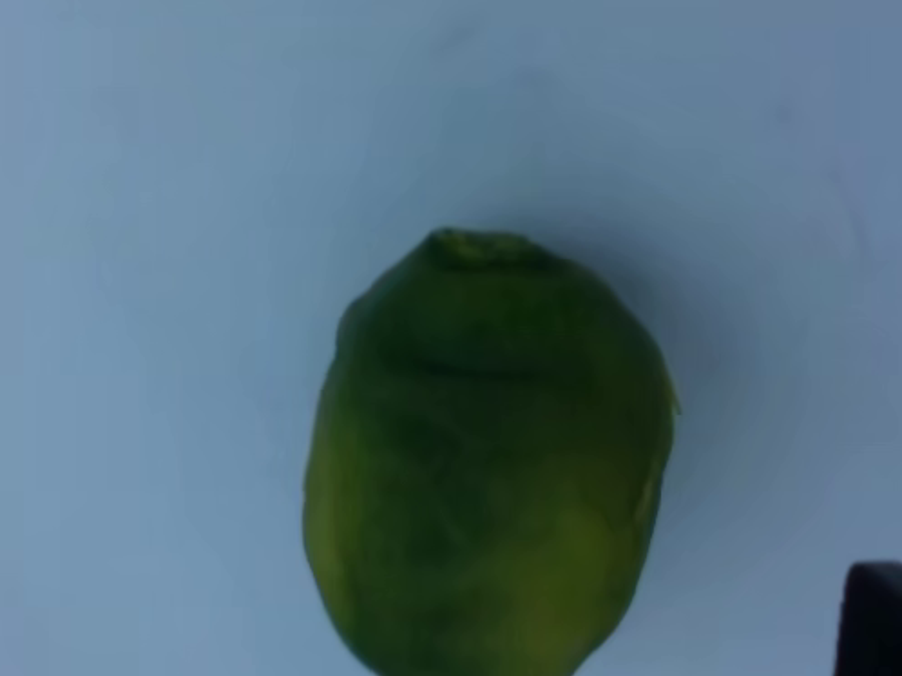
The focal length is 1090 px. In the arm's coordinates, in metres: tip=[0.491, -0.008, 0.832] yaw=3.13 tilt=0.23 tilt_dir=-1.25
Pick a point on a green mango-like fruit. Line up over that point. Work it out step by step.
Green mango-like fruit: at (489, 446)
Going straight down, the gripper lands at: (422, 502)
Error right in the picture: about 0.011 m
Error up in the picture: about 0.008 m
Picture right, in the arm's axes = (cos(yaw), sin(yaw)) = (cos(3.13), sin(3.13)) = (-1.000, 0.012)
Picture up, in the arm's axes = (-sin(yaw), cos(yaw)) = (-0.012, -1.000)
Move = error right * picture right + error up * picture up = 0.011 * (-1.000, 0.012) + 0.008 * (-0.012, -1.000) = (-0.011, -0.008) m
Target = tip + move = (0.491, -0.008) + (-0.011, -0.008) = (0.480, -0.016) m
Distance to move = sqrt((-0.011)^2 + (-0.008)^2) = 0.014 m
Lined up before moving (within 0.02 m)? 0.014 < 0.02, so yes
